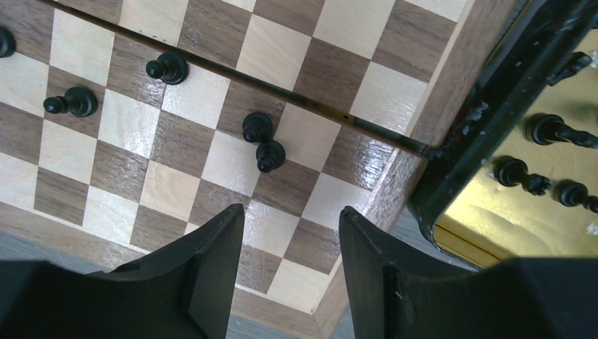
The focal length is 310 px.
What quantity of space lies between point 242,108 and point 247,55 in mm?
26

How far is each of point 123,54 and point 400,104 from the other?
143 mm

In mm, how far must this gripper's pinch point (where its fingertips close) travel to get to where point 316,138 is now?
41

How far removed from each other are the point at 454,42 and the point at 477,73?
1.9 cm

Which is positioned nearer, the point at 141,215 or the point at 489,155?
the point at 489,155

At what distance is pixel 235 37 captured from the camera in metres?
0.148

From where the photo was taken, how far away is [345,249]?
0.404 ft

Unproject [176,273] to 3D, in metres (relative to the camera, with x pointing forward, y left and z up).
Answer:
(0.066, 0.026, -0.022)

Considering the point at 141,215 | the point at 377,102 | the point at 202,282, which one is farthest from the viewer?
the point at 141,215

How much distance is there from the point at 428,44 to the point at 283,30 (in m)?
0.070

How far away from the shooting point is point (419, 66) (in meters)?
0.148

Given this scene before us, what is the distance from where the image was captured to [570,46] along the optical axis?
11.8 centimetres

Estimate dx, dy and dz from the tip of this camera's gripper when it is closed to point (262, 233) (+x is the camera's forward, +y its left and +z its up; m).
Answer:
(0.033, 0.016, -0.018)

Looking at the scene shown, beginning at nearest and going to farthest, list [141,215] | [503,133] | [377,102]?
[503,133], [377,102], [141,215]

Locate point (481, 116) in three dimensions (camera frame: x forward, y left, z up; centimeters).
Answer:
(14.9, -9.1, 2.8)

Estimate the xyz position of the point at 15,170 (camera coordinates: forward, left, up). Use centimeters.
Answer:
(17.8, 16.5, 0.2)

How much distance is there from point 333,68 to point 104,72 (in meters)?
0.118

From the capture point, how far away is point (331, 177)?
169 millimetres

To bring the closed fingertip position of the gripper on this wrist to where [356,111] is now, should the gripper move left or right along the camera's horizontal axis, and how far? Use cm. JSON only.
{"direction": "right", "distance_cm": 3.4}

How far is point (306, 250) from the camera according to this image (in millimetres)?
184

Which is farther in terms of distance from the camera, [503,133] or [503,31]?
[503,31]

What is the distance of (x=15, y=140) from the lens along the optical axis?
0.564 ft

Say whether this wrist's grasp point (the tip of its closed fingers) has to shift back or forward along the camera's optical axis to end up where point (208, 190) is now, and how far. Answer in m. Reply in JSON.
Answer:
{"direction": "forward", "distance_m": 0.026}

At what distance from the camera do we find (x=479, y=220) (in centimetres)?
19.5

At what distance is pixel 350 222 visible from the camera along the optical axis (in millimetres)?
115

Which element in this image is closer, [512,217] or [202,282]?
[202,282]

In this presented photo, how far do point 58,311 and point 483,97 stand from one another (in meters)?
0.182
